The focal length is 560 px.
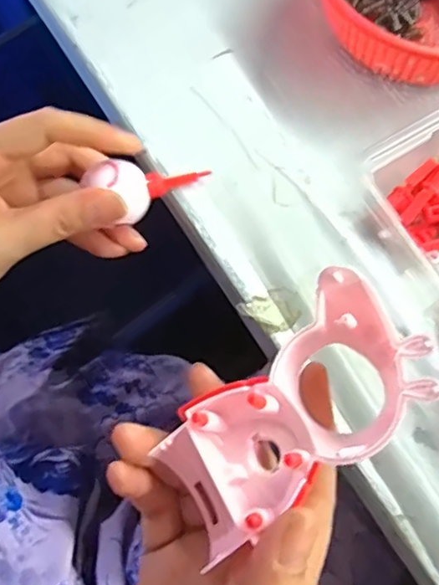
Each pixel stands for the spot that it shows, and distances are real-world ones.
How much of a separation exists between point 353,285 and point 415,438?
0.306 feet

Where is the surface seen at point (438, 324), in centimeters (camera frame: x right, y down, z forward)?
(10.5, 1.4, 27.0)

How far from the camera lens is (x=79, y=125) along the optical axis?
0.257 metres

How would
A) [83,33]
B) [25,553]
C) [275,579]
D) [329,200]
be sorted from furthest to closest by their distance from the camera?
[25,553] > [83,33] > [329,200] > [275,579]

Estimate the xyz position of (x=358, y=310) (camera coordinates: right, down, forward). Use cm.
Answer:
(5.0, 0.6, 20.5)

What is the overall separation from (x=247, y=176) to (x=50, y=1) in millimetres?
168

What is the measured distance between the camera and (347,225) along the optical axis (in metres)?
0.285

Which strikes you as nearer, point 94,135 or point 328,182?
point 94,135

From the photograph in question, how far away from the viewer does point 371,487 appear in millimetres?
250

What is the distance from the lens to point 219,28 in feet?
1.046

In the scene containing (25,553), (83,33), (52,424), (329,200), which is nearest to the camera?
(329,200)

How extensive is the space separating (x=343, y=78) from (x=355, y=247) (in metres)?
0.106

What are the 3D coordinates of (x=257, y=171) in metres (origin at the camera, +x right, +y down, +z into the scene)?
(0.021, -0.064, 0.292)

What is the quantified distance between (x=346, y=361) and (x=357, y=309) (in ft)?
0.218

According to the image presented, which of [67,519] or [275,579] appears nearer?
[275,579]

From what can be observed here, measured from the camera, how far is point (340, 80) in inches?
12.27

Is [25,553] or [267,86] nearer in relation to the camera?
[267,86]

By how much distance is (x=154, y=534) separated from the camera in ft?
0.774

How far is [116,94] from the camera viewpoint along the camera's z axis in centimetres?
30.3

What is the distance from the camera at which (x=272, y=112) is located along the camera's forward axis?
0.304 meters

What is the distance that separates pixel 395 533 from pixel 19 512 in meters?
0.237

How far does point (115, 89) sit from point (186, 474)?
0.203 metres

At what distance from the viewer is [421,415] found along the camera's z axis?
0.259m
